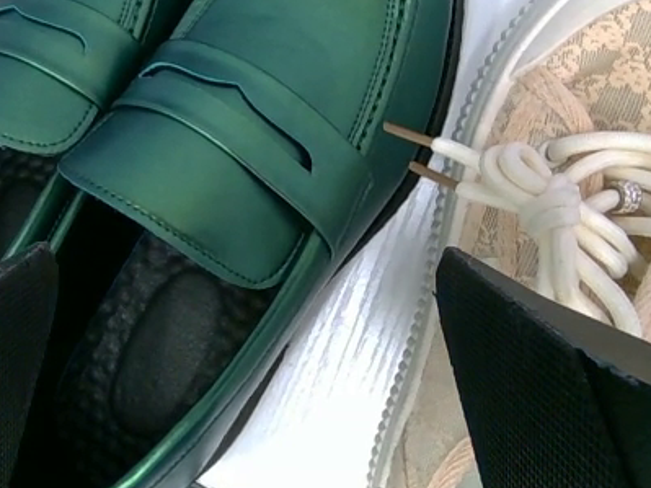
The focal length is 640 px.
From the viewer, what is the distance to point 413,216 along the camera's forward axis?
259 mm

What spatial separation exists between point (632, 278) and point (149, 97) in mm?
148

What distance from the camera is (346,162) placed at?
8.01 inches

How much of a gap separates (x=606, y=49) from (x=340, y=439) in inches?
6.97

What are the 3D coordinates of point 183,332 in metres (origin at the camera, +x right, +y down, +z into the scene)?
(-0.055, 0.034, 0.247)

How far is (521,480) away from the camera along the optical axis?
0.112 meters

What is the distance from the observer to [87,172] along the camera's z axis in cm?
18.2

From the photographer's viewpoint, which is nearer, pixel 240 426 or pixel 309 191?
pixel 309 191

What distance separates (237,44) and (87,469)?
6.78 inches

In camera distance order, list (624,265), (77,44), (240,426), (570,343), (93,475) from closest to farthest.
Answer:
(570,343), (624,265), (77,44), (93,475), (240,426)

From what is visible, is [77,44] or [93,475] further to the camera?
[93,475]

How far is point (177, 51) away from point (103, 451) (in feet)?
0.517

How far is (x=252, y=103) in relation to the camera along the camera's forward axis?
192mm

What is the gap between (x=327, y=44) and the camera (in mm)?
204

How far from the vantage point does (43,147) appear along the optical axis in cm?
19.1

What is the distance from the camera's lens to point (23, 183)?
261mm

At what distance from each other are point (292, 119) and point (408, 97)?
0.048 meters

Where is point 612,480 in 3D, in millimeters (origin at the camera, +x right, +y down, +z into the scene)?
(35, 29, 85)

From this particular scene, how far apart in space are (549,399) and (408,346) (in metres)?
0.156

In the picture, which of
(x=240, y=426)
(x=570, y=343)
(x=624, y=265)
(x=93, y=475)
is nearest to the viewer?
(x=570, y=343)

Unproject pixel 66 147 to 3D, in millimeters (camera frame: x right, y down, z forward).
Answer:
(-83, -31, 195)

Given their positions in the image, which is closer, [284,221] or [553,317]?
[553,317]

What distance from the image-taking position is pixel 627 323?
16.4cm
